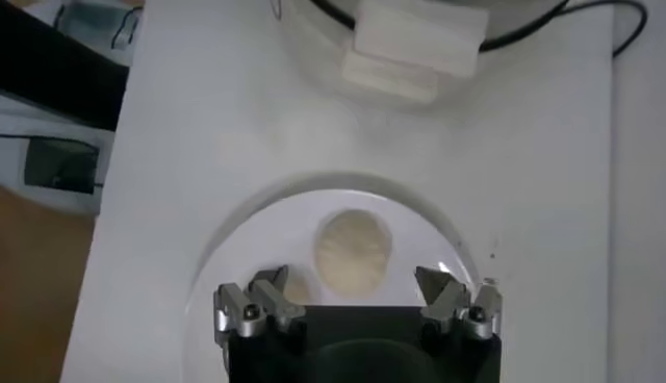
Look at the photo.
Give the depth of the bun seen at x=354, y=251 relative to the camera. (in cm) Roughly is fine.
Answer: 37 cm
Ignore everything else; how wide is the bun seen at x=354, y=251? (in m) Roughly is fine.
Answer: 0.08 m
